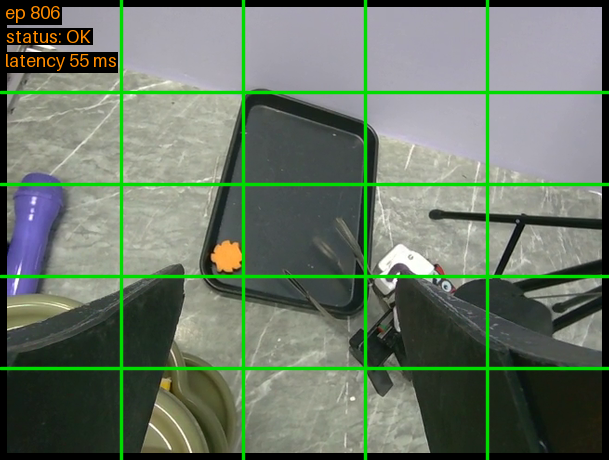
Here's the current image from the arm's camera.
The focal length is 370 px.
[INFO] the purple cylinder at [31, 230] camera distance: 42 centimeters.
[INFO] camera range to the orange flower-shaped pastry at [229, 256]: 50 centimeters.
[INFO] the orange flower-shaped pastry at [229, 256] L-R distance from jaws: 10 centimeters to the left.
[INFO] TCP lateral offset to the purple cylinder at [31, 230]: 31 centimeters to the left.
